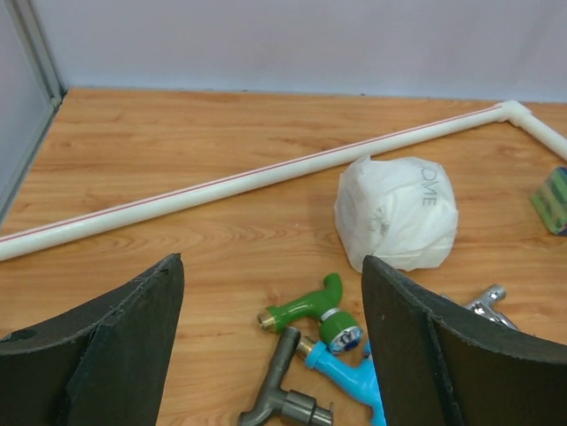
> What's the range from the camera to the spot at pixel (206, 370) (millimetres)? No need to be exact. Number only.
362
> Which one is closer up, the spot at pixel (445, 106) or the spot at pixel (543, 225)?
spot at pixel (543, 225)
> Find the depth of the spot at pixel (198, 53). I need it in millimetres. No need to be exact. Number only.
657
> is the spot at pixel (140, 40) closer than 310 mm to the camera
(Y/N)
N
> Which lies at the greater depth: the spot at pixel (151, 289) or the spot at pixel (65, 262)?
spot at pixel (65, 262)
